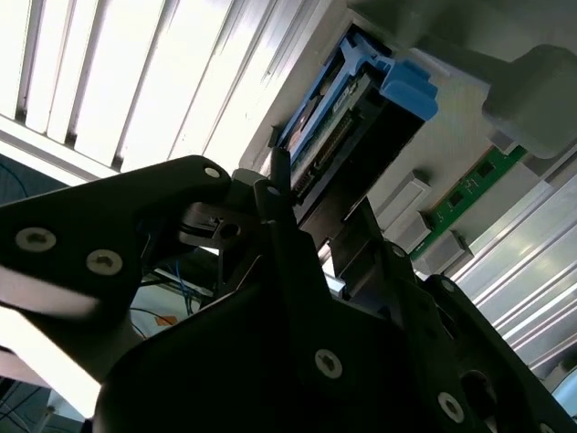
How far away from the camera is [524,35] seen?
225 mm

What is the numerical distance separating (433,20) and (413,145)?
83 mm

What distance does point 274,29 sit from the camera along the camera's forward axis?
9.45 inches

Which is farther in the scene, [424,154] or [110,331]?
[424,154]

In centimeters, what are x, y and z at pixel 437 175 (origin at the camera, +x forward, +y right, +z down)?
(27.9, 11.6, -3.1)

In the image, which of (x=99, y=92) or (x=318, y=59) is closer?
(x=318, y=59)

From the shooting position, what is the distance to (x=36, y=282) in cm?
6.0

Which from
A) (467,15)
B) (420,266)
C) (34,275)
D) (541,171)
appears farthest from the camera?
(420,266)

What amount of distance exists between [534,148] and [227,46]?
0.658 ft

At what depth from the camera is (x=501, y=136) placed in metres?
0.25

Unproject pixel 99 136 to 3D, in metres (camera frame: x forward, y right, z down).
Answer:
(0.290, -0.153, -0.065)

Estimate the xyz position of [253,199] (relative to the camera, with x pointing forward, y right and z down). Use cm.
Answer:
(11.1, -1.1, -0.5)

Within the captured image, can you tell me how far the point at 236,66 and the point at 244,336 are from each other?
0.742ft

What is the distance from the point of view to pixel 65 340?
65 mm

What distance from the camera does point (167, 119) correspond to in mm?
278

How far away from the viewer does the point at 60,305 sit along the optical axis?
0.06 metres

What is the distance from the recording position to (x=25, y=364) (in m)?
0.07

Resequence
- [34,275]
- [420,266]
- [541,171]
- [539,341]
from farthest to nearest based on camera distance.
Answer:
[539,341] > [420,266] > [541,171] > [34,275]

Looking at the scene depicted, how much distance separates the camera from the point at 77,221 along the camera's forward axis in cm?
7.2

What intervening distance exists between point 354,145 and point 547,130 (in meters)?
0.06

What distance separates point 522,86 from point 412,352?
9.4 cm

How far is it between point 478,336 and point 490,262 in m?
0.26
